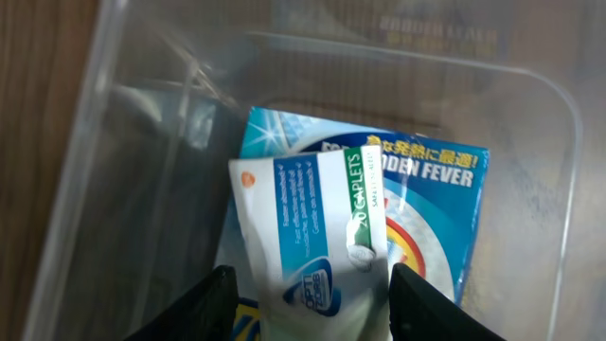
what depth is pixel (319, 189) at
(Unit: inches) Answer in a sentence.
I'd estimate 3.5 inches.
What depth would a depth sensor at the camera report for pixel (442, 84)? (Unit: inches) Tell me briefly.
Somewhere near 6.2 inches.
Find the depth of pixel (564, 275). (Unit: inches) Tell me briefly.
Around 5.8 inches.
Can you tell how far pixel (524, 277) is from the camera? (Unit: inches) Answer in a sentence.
I'd estimate 5.8 inches.
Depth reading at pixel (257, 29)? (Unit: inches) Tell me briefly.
Around 6.8 inches.
